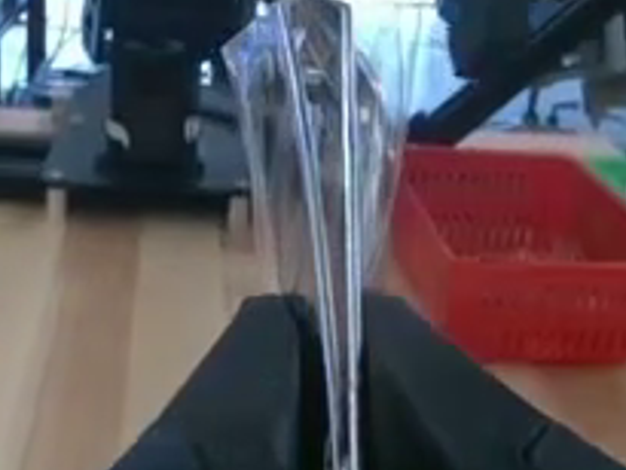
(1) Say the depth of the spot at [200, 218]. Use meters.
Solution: I'd say 0.588 meters.
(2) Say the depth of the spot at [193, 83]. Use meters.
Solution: I'd say 0.578 meters.
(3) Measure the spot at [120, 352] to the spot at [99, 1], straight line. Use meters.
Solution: About 0.213 meters, straight-line.
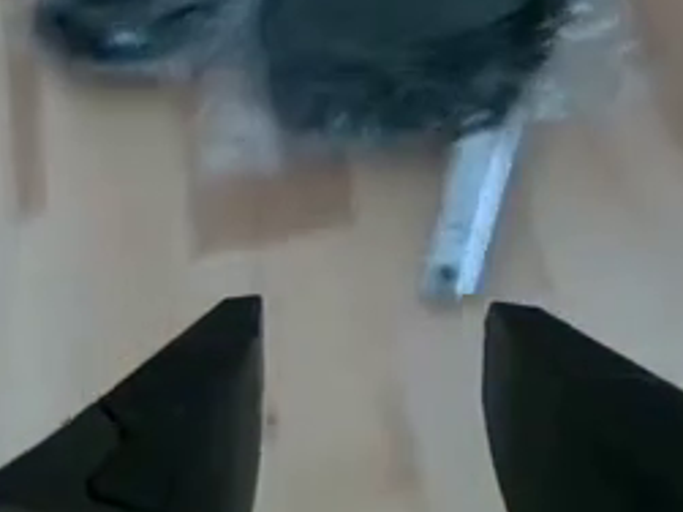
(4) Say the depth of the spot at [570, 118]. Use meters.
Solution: I'd say 0.250 meters.
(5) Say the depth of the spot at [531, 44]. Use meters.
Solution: I'd say 0.232 meters.
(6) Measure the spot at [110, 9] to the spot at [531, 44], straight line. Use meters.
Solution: About 0.128 meters, straight-line.
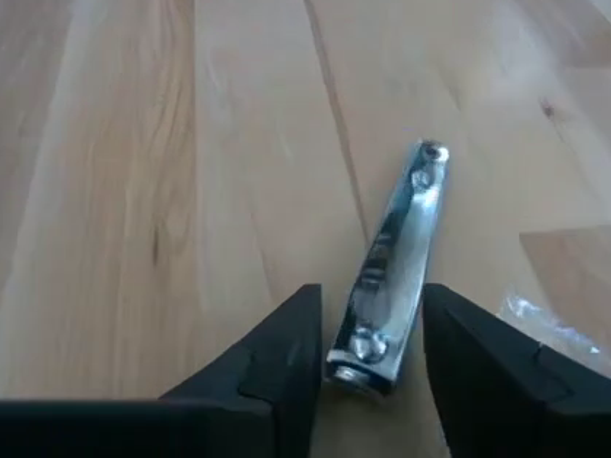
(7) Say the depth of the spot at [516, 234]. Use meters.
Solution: I'd say 0.131 meters.
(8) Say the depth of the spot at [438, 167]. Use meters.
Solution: I'd say 0.132 meters.
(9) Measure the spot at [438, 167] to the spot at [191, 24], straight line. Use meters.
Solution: About 0.111 meters, straight-line.
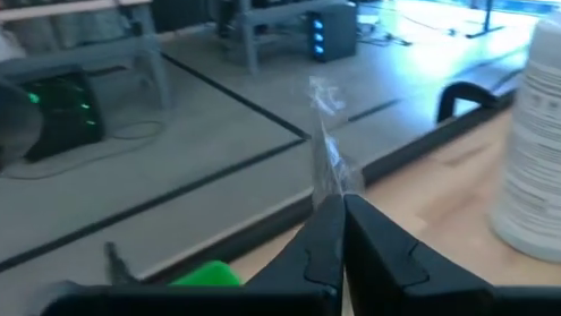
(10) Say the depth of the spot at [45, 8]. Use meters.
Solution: I'd say 2.406 meters.
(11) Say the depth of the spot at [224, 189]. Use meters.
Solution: I'd say 2.019 meters.
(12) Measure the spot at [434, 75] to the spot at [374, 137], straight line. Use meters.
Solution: About 1.346 meters, straight-line.
